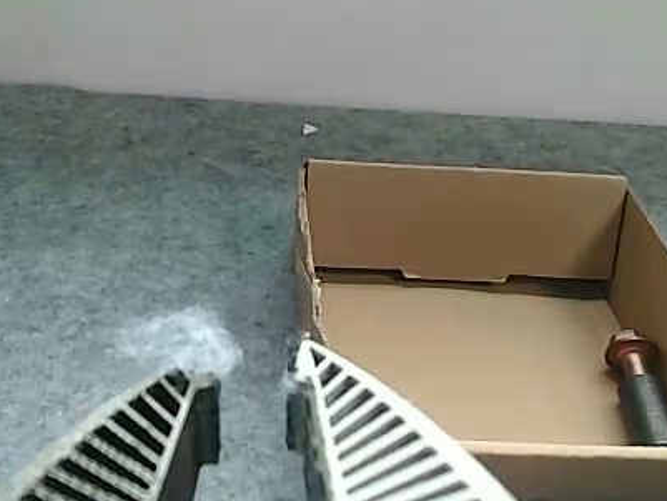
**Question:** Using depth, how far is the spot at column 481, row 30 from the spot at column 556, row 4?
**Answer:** 4.5 centimeters.

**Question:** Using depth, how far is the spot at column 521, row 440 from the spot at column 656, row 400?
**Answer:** 5.4 centimeters.

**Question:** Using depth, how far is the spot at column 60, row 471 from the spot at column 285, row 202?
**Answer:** 31.2 centimeters.

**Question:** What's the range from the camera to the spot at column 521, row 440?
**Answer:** 29.9 centimeters.

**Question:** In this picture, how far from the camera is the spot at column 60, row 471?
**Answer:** 9.4 centimeters.

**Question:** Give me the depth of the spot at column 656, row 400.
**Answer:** 30.4 centimeters.

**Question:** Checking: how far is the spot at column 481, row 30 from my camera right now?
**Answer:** 47.3 centimeters.

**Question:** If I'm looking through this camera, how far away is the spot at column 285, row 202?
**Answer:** 40.1 centimeters.

